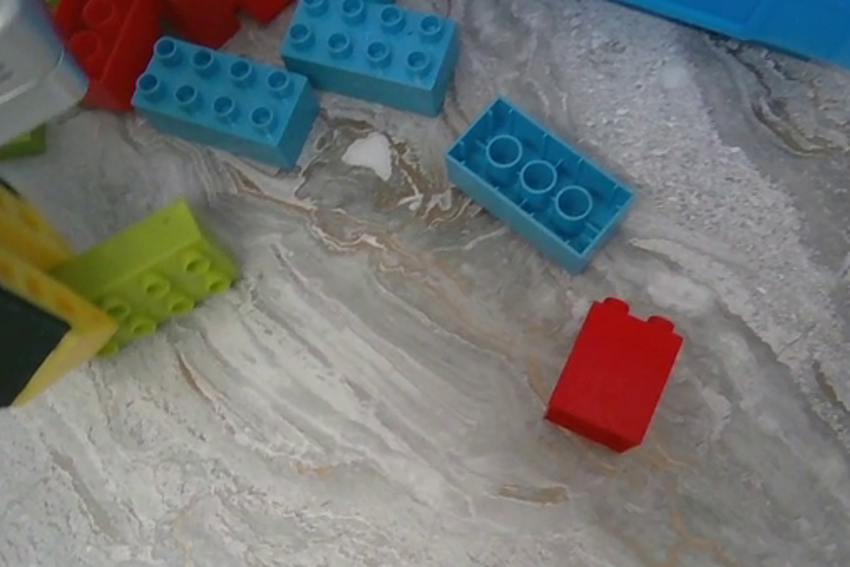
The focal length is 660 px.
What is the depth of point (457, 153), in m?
0.24
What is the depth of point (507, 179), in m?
0.24
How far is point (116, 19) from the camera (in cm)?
25.7
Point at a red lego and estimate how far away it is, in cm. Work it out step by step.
Location: (608, 392)
Edge pixels: (571, 355), (661, 393)
Size in the image = √((661 - 571)² + (393 - 355)²) = 98 px
True size ≈ 3.1 cm
Distance = focal length × true size / size in the image = 660 × 3.1 / 98 = 20.9 cm
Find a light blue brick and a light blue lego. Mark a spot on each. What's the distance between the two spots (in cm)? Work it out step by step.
Light blue brick: at (246, 107), depth ≈ 25.0 cm
Light blue lego: at (511, 164), depth ≈ 23.5 cm
Difference across the image ≈ 10.4 cm
Depth difference = 25.0 - 23.5 = 1.5 cm
Distance = √(difference across the image² + depth difference²) = √(10.4² + 1.5²) = 10.5 cm
